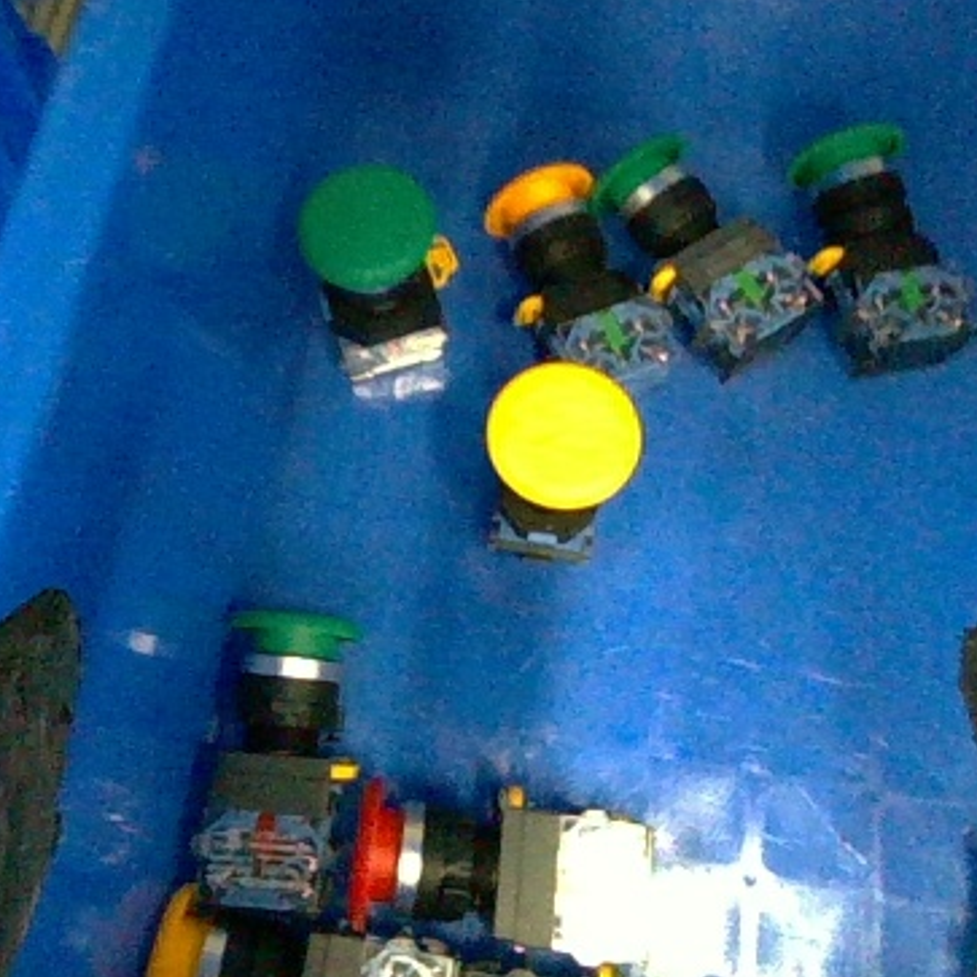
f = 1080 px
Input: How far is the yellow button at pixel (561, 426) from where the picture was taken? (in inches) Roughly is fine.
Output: 10 inches
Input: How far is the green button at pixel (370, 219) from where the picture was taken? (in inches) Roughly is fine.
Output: 12 inches
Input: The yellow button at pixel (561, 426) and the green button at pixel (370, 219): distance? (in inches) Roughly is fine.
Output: 3 inches
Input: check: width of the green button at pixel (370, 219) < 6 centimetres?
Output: yes
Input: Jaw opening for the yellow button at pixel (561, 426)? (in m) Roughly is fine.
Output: 0.04 metres
